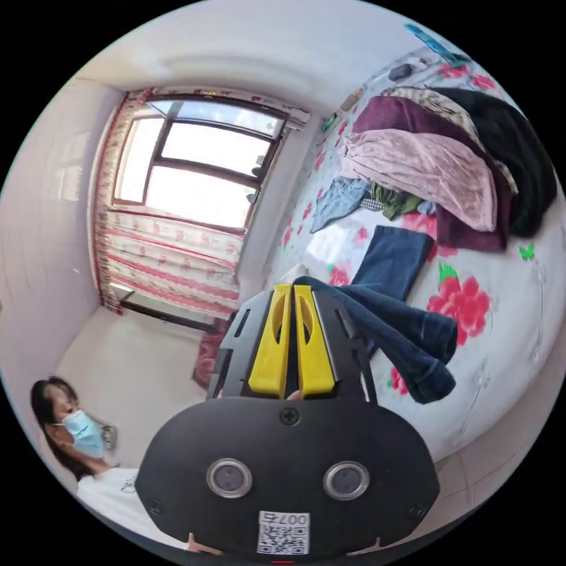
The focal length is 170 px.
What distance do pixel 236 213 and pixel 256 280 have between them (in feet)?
3.02

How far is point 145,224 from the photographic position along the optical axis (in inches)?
63.52

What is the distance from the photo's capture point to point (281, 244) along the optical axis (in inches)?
68.73

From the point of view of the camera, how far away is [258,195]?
1.74 metres

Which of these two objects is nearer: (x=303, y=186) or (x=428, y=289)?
(x=428, y=289)

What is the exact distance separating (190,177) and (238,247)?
1154mm

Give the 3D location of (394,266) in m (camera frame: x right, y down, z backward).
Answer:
(0.299, -0.060, -0.390)

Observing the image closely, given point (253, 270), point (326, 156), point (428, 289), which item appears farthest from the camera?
point (253, 270)

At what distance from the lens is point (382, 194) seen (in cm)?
40.8

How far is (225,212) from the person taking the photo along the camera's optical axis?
192.9 centimetres

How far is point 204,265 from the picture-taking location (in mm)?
1967

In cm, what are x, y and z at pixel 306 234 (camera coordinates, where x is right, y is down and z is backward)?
(15.7, -37.4, -111.9)

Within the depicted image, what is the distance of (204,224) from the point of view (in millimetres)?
1802

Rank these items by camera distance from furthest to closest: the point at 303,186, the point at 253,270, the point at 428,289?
the point at 253,270 → the point at 303,186 → the point at 428,289

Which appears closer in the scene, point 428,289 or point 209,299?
point 428,289

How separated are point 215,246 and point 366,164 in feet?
6.32

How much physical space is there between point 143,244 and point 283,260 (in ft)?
6.29

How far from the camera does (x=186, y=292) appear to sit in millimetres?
1944

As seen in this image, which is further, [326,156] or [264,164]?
[264,164]

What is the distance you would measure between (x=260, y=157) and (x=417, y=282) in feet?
7.32

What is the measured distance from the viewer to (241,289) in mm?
2196

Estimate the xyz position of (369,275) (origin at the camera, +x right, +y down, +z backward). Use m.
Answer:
(0.264, -0.042, -0.471)

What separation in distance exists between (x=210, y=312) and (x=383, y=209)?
2.15 metres
